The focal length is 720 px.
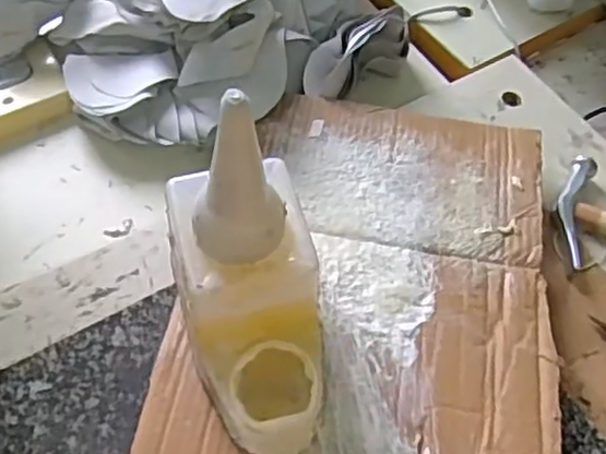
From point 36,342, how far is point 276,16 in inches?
16.54

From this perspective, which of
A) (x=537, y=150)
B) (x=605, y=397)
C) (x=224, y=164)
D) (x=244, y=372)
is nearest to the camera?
(x=224, y=164)

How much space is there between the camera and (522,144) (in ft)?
2.571

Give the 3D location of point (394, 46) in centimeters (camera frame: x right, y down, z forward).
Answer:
(11.1, -21.9, 86.0)

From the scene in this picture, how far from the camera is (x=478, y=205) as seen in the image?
0.738m

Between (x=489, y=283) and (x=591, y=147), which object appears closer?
(x=489, y=283)

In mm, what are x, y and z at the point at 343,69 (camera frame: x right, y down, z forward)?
(47, -182, 821)

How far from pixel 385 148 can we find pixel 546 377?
0.278 m

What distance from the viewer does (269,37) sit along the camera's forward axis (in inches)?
30.93

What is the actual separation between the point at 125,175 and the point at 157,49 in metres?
0.151

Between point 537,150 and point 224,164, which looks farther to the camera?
point 537,150

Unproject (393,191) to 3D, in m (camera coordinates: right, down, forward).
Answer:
(0.093, -0.037, 0.741)

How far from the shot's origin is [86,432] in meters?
0.607

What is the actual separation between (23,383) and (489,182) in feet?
1.578

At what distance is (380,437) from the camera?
0.611m

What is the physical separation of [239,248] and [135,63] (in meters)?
0.367

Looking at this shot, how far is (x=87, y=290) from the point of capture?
2.266 ft

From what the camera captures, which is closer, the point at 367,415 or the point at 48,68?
the point at 367,415

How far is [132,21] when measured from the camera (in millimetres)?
796

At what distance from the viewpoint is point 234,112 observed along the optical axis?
0.454 meters

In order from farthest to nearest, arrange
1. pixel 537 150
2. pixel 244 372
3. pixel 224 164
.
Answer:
pixel 537 150, pixel 244 372, pixel 224 164

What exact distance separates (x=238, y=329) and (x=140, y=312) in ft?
0.385

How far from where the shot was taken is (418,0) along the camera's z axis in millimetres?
968
